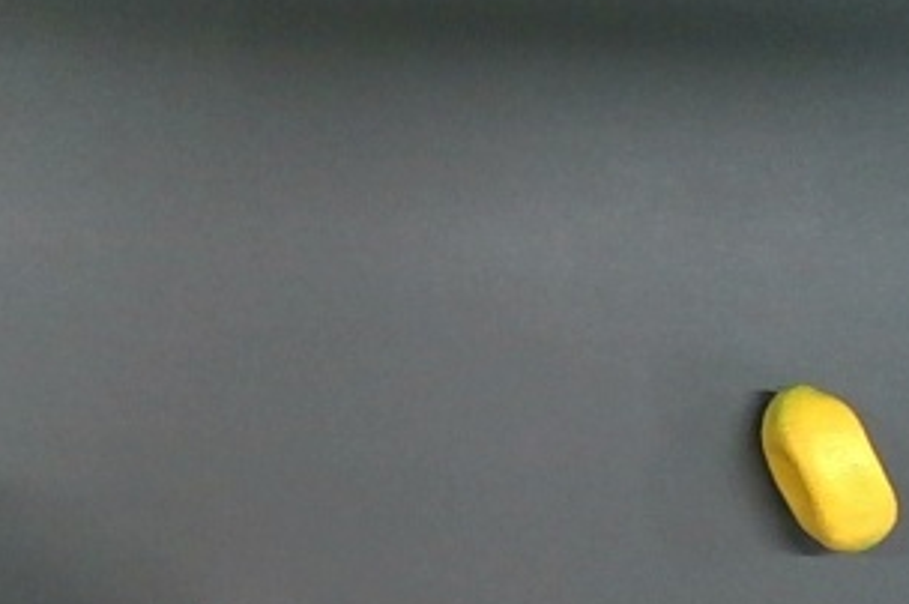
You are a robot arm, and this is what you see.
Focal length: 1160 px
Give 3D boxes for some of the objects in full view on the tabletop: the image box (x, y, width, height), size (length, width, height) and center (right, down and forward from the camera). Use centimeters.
yellow mango: [759, 386, 138, 167], [8.2, 4.3, 5.4], [17.9, 8.3, 58.3] cm

